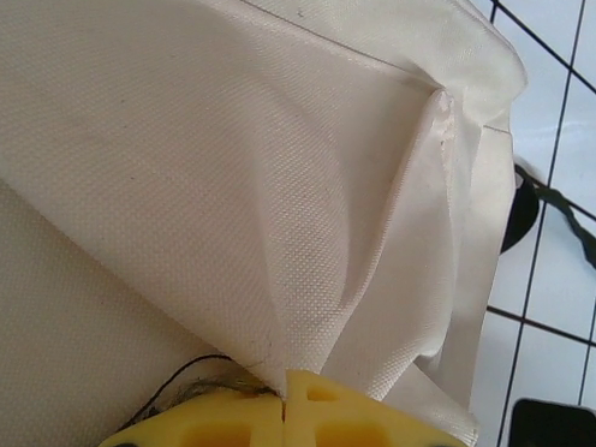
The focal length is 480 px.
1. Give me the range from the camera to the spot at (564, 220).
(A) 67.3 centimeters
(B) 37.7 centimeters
B
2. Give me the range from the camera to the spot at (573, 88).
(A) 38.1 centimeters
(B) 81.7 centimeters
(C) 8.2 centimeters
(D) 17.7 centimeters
A
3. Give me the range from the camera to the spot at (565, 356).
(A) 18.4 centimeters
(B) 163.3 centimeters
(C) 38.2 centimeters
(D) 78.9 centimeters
C
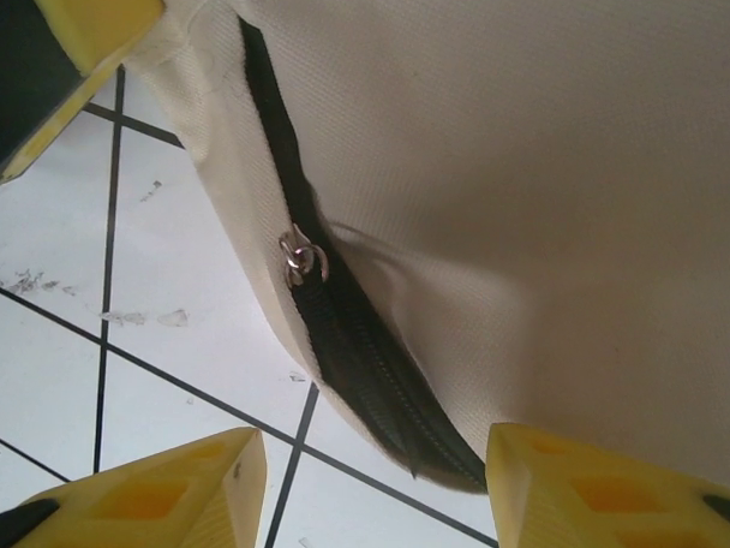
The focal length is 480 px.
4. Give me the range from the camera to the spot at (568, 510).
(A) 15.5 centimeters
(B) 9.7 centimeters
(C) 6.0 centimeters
C
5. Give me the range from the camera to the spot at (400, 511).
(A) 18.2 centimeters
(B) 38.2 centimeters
A
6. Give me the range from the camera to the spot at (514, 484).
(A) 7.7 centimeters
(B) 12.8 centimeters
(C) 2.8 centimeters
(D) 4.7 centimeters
A
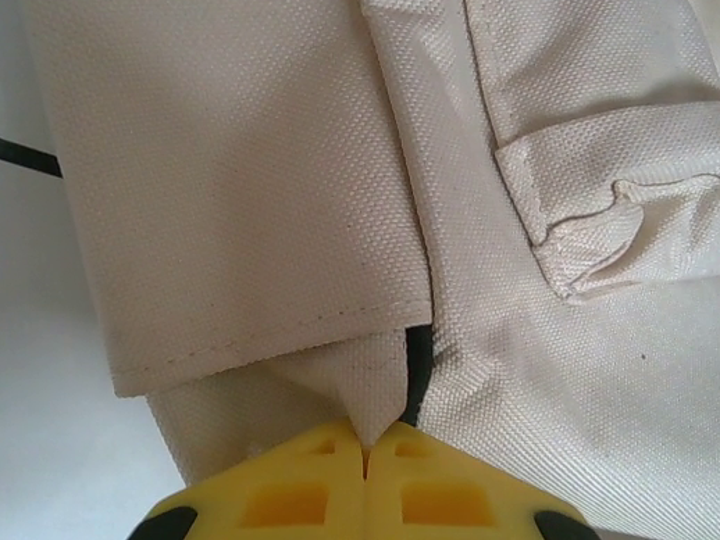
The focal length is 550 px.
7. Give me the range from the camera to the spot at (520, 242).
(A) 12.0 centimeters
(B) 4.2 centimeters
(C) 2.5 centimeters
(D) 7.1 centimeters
A
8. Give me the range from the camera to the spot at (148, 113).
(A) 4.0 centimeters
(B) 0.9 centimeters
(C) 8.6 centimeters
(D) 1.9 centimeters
C
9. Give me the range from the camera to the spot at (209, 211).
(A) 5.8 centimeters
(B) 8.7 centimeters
B
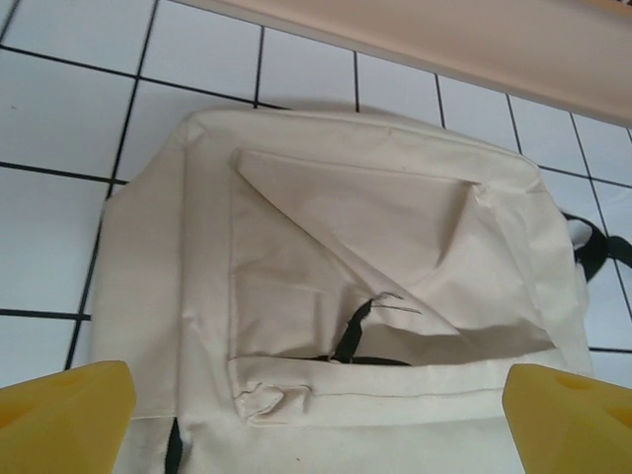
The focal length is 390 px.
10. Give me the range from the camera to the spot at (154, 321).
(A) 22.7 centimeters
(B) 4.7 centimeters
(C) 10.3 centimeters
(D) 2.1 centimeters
A
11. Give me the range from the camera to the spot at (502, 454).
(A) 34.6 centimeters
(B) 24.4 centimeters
B
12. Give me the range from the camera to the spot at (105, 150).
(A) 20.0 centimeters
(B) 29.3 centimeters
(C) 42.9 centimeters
B
